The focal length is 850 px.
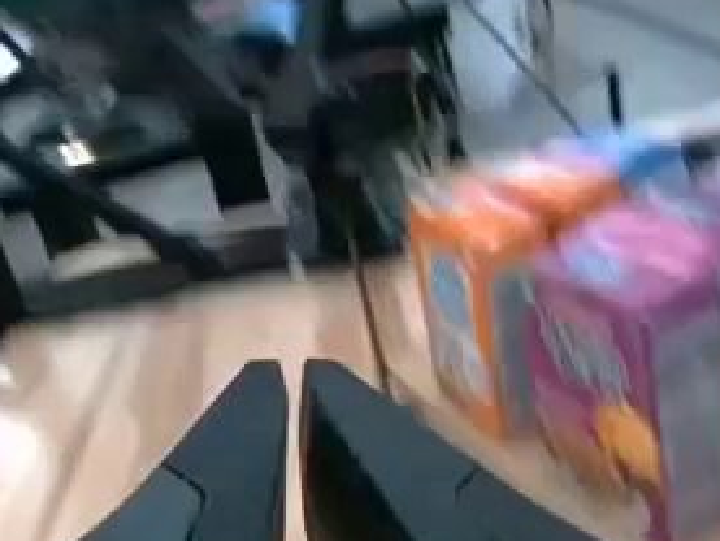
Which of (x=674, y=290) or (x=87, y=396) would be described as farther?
(x=87, y=396)

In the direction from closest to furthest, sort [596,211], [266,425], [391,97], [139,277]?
1. [266,425]
2. [596,211]
3. [391,97]
4. [139,277]

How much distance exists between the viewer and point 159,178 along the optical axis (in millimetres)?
1124

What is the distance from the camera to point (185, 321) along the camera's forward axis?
757 mm

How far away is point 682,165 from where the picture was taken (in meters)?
0.478

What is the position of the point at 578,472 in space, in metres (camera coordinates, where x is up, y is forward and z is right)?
(-0.095, 0.425, 0.100)

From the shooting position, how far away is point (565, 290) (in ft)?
1.229

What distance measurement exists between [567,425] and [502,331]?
55mm

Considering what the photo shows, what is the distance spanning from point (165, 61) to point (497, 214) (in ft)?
0.777

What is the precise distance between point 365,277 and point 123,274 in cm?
28.1

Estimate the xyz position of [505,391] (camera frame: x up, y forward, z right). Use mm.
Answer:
(-62, 457, 72)

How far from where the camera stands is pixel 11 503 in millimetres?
557

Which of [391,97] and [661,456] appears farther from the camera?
[391,97]

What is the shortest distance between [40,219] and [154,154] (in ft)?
0.698

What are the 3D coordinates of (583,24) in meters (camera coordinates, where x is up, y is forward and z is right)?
(1.089, 3.928, 0.959)

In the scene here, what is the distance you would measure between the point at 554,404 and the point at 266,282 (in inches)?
16.60

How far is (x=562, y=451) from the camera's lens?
0.429 m

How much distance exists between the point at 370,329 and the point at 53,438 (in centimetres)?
26.1

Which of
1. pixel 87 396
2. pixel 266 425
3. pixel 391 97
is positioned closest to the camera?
pixel 266 425

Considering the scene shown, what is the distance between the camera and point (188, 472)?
73 millimetres

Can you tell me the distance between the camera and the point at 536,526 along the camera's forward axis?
0.068 meters

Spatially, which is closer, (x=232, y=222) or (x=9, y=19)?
(x=9, y=19)

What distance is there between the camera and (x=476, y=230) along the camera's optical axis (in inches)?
16.87
